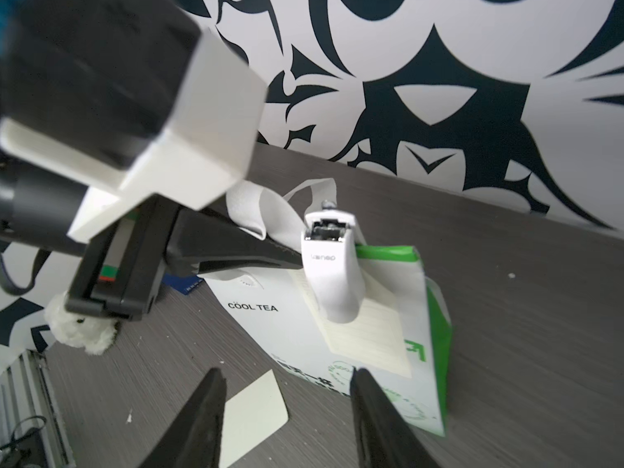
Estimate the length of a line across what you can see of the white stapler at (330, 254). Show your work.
Real size ≈ 5.7 cm
Edge pixels: (324, 208), (341, 323)
Size in pixels = √((341 - 324)² + (323 - 208)²) = 116 px
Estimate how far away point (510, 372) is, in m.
0.323
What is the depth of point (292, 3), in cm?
45.0
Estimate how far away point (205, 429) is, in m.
0.074
